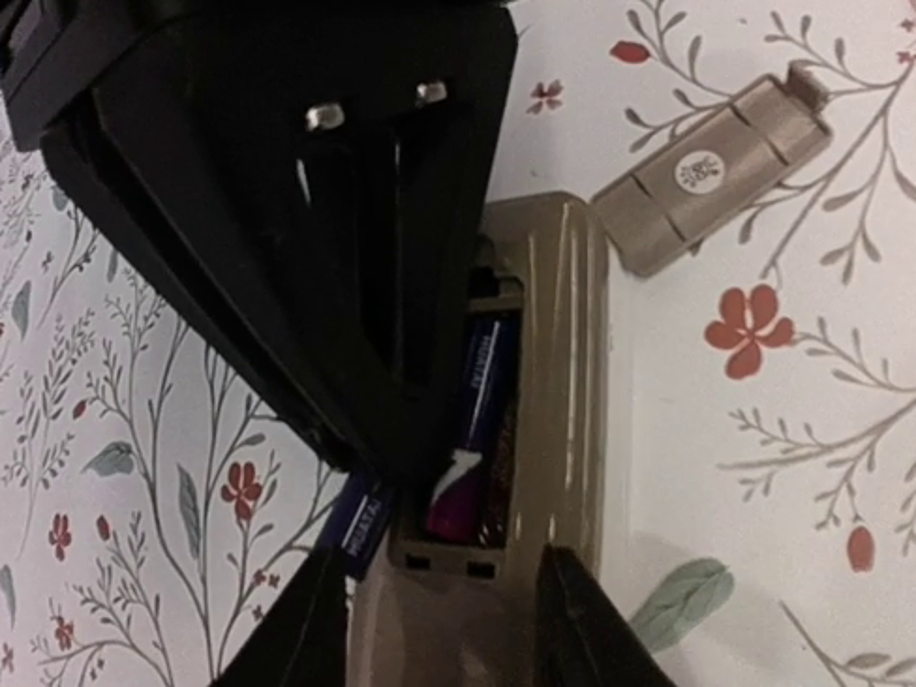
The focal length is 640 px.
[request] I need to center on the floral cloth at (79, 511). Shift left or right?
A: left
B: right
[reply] A
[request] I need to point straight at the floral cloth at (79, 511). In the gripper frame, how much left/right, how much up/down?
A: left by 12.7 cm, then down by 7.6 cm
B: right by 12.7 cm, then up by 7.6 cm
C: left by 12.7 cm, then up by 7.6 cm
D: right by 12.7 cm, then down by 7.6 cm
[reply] A
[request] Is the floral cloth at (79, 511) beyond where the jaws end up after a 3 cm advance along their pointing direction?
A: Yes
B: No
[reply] A
